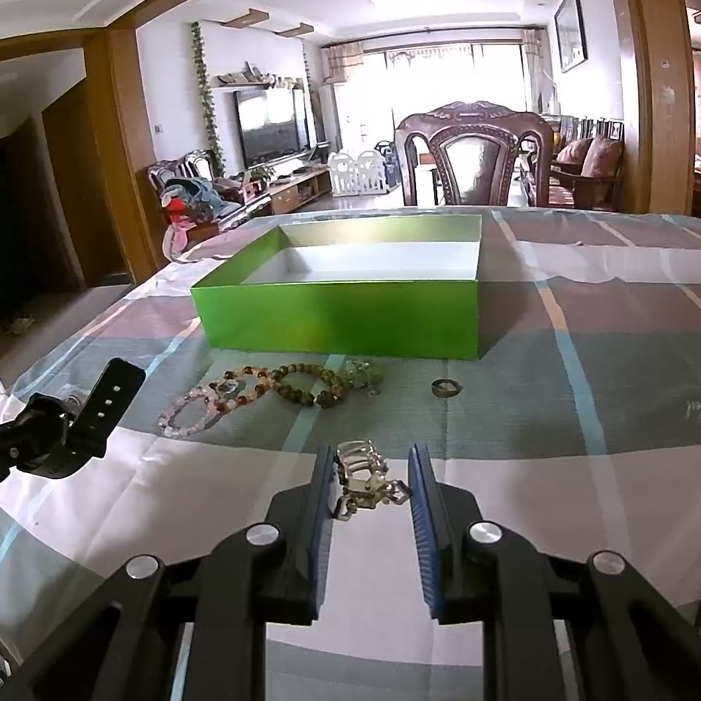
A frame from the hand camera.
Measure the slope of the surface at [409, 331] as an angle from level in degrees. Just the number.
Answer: 90
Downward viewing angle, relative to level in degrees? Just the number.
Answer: 32
